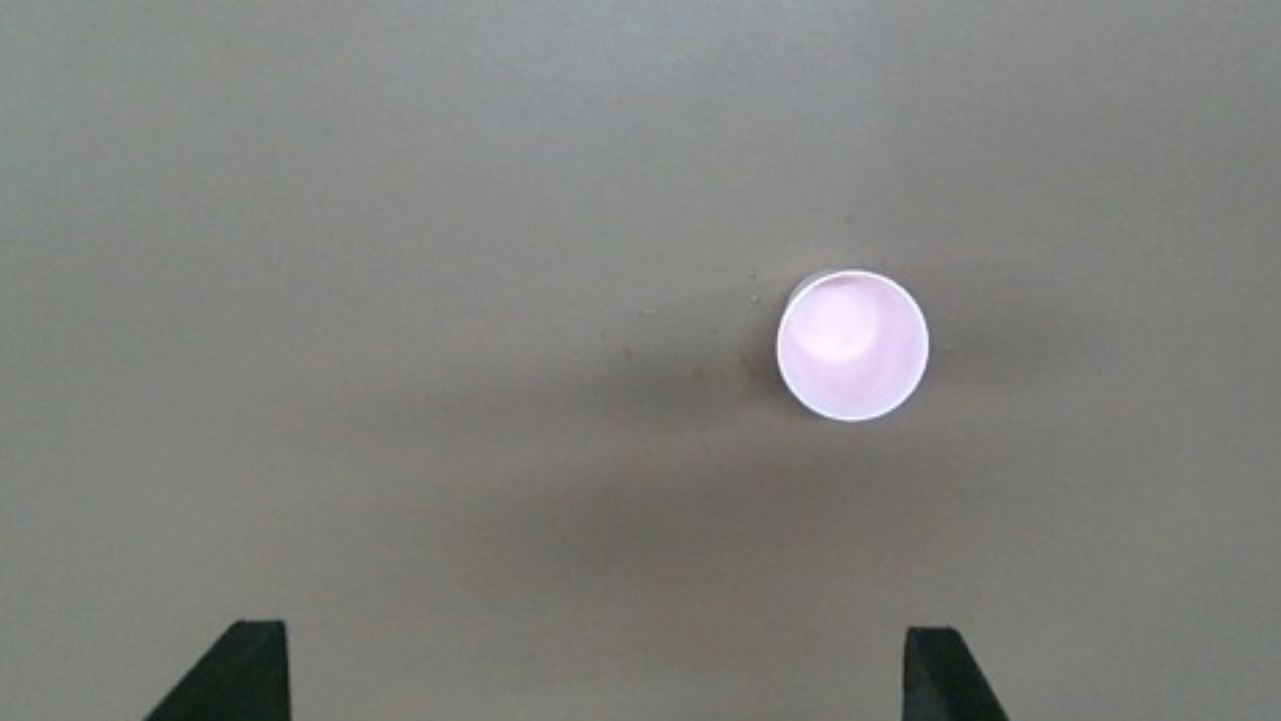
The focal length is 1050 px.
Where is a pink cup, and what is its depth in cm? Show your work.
Position in the image: (854, 337)
Endpoints: (853, 270), (853, 421)
Apparent size = 421 − 270 = 151 px
Physical size ≈ 8.3 cm
Distance from the camera = focal length × physical size / apparent size = 1050 × 8.3 / 151 = 57.7 cm
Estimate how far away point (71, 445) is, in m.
0.62
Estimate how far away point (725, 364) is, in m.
0.61
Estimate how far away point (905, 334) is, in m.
0.56
